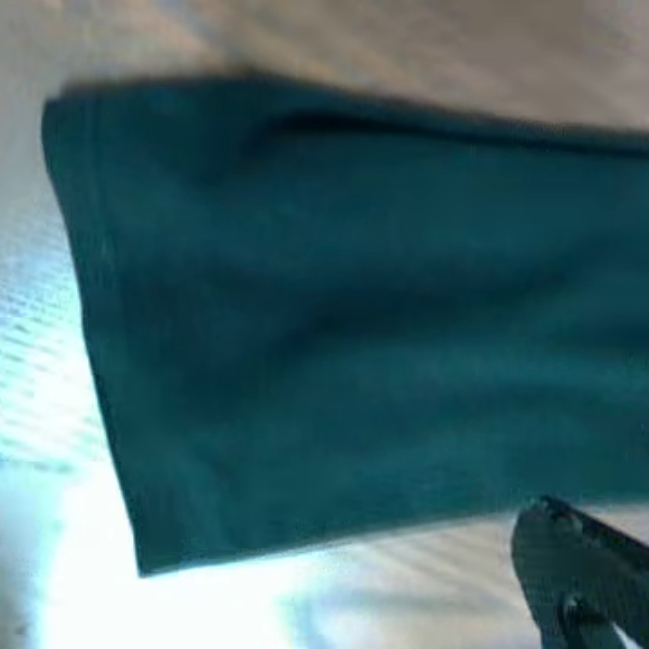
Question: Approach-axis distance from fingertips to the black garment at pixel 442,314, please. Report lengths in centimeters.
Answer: The black garment at pixel 442,314: 14.8 cm.

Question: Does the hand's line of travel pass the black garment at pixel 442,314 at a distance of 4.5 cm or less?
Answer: No

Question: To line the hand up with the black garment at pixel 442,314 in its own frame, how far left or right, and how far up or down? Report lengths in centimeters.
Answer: It's 8.3 cm to the right and 3.0 cm down.

